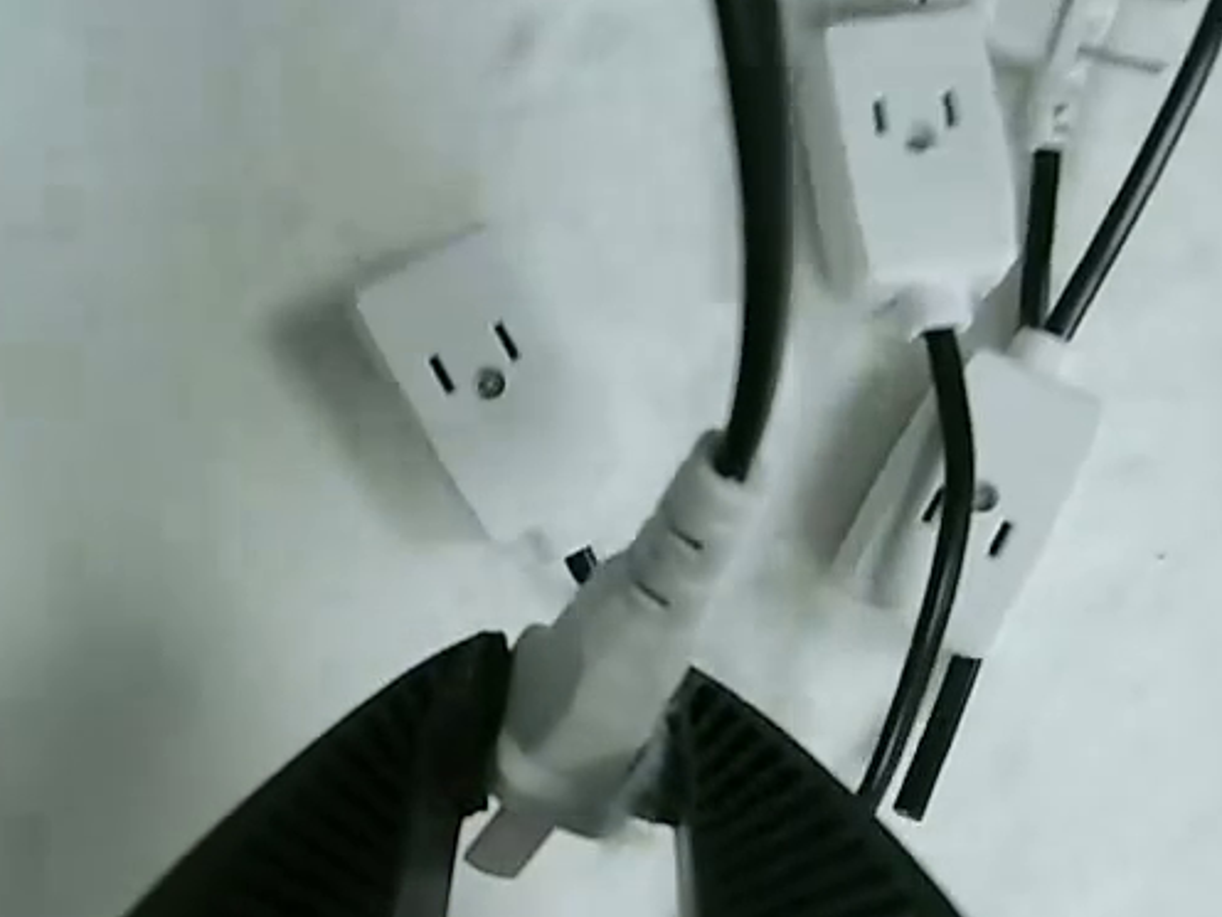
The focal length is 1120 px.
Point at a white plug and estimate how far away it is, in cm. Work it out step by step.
Pixel: (905, 134)
Edges: (887, 15), (932, 327)
Apparent span = sqrt((932 - 887)^2 + (327 - 15)^2) = 315 px
True span ≈ 5.4 cm
Distance from the camera = focal length * true span / apparent span = 1120 * 5.4 / 315 = 19.2 cm
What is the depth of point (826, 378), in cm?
20.7
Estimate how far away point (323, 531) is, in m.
0.200
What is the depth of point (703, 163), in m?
0.207
